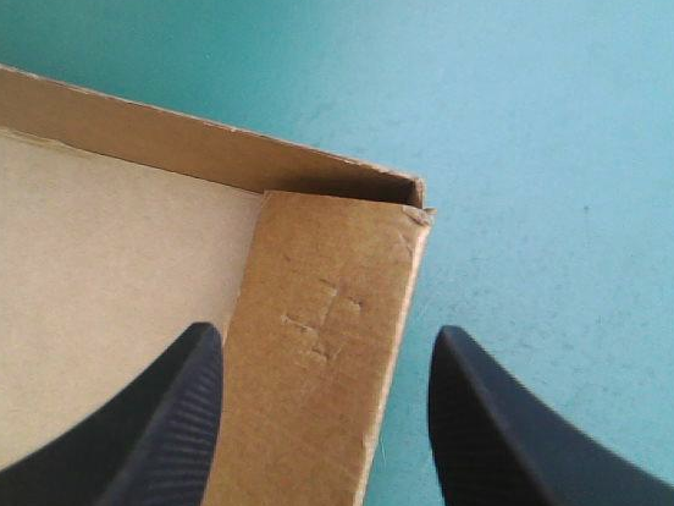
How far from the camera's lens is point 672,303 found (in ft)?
1.005

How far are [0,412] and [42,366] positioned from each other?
0.093ft

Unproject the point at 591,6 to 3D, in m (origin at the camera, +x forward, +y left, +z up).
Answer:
(0.314, -0.133, 0.129)

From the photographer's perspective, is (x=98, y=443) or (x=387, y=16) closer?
(x=98, y=443)

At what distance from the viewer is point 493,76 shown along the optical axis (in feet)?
1.029

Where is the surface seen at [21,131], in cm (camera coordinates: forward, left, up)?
(29.1, 15.5, 6.0)

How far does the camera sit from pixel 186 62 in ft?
1.046

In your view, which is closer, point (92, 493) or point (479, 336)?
point (92, 493)

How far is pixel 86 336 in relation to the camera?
29.3cm

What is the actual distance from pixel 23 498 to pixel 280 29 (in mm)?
293

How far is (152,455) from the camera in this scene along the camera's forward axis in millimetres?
78

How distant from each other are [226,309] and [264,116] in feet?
0.340

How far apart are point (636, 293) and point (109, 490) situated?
295 millimetres

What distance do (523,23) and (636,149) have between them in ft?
0.285

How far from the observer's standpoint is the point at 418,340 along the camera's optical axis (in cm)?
30.9

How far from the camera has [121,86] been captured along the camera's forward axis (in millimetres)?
319

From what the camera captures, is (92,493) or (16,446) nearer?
(92,493)

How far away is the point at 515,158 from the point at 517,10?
3.11 inches

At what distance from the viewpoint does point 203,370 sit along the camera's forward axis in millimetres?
104

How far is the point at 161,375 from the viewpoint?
0.315 ft

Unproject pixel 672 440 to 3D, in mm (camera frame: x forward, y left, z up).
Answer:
(303, -160, -89)
